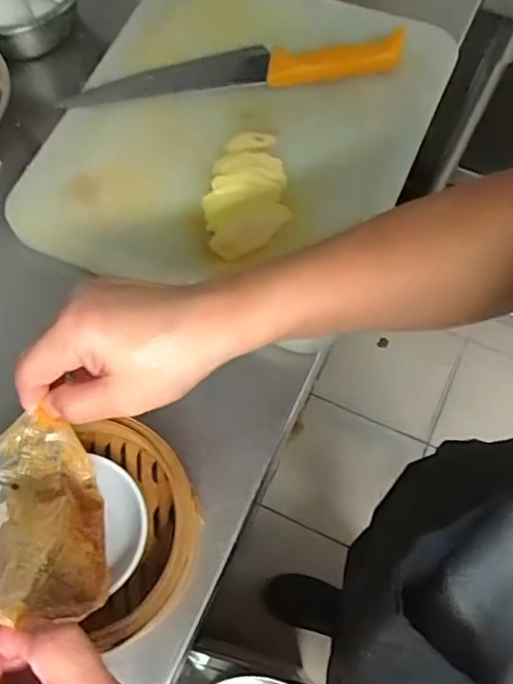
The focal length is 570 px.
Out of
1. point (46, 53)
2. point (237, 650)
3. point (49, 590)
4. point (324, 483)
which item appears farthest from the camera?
point (324, 483)

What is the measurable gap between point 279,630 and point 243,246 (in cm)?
96.9

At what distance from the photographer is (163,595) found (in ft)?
1.229

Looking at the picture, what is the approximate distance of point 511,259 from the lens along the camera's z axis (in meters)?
0.336

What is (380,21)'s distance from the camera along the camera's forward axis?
0.660 metres

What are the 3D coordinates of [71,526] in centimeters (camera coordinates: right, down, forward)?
(-11.0, 11.0, 32.5)

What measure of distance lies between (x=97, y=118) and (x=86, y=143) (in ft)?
0.106

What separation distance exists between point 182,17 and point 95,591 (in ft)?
2.050

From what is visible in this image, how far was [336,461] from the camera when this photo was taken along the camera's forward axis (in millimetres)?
1348

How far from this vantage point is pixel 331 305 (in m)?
0.343

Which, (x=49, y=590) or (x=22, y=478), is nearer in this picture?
(x=49, y=590)

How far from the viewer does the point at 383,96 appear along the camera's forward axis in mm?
612

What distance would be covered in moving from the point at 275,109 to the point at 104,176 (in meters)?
0.183

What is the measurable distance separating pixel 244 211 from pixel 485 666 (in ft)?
1.343

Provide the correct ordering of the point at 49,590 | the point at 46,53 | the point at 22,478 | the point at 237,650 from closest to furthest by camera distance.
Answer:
the point at 49,590 < the point at 22,478 < the point at 46,53 < the point at 237,650

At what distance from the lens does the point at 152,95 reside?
1.967ft

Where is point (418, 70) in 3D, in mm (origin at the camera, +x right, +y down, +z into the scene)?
(160, -269, 614)

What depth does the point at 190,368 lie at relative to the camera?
32.7cm

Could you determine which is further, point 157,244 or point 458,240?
point 157,244

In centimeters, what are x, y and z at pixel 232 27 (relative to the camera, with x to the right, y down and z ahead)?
(-3.0, -35.2, 68.4)

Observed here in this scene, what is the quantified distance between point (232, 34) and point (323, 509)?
3.194 ft

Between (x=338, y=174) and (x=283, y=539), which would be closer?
(x=338, y=174)

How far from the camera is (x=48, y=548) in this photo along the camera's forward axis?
294 millimetres
